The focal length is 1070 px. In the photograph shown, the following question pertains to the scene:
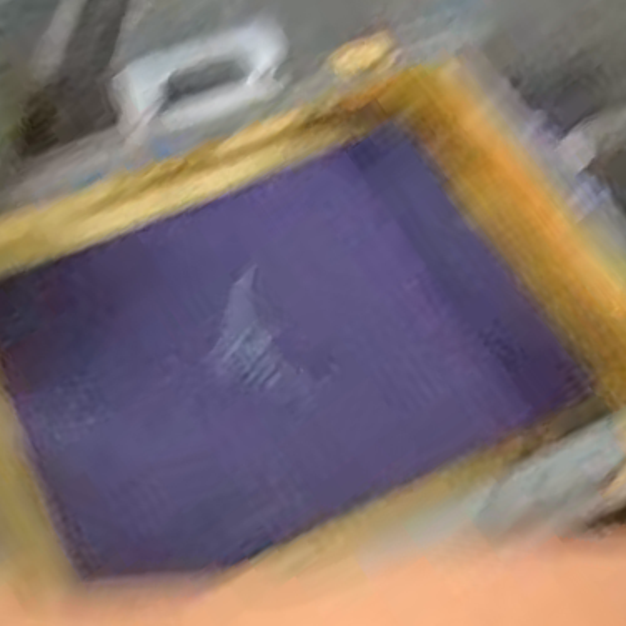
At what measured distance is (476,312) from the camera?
2.289 ft

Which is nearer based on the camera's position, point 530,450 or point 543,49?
point 530,450

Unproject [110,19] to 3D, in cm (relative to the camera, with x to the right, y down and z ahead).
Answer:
(-17.2, -25.0, 88.4)

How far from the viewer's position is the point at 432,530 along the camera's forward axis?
599mm

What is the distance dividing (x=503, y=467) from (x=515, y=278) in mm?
138

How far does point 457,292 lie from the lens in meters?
0.71

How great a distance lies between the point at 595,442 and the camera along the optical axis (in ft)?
2.07

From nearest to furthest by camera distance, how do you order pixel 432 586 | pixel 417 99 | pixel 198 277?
pixel 432 586 < pixel 198 277 < pixel 417 99

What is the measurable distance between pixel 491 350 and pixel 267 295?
14.9cm

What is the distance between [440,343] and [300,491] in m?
0.13

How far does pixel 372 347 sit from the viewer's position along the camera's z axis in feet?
2.26

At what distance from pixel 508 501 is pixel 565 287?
162 mm

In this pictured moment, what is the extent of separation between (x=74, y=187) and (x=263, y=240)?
135 mm

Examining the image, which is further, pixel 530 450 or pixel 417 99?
pixel 417 99

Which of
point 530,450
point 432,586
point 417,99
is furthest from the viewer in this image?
point 417,99

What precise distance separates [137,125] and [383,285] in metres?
0.20

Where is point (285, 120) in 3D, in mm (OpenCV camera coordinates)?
(-20, -139, 763)

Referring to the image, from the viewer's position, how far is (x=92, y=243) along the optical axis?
722 millimetres

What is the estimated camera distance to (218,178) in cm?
74.9

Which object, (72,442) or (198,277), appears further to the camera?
(198,277)

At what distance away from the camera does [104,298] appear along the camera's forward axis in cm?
70.2

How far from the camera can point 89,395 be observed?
663 millimetres

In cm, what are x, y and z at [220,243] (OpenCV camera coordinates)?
(-6.4, -4.8, 73.0)
